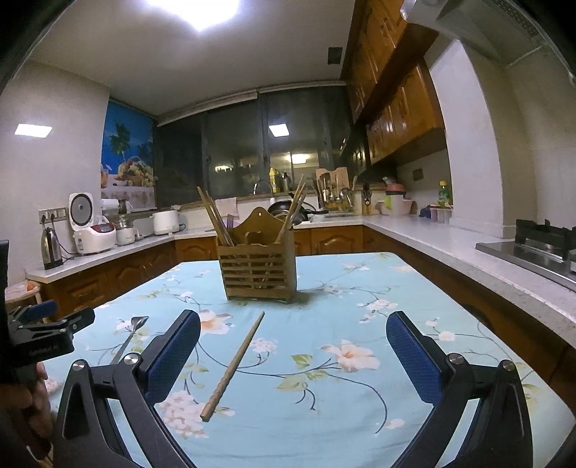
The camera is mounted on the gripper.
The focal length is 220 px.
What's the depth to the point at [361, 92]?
134 centimetres
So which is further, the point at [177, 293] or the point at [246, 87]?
the point at [246, 87]
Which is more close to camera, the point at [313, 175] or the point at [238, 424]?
the point at [238, 424]
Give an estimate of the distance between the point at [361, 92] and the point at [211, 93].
156 centimetres
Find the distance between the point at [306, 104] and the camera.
194 centimetres
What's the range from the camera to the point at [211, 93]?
185 centimetres
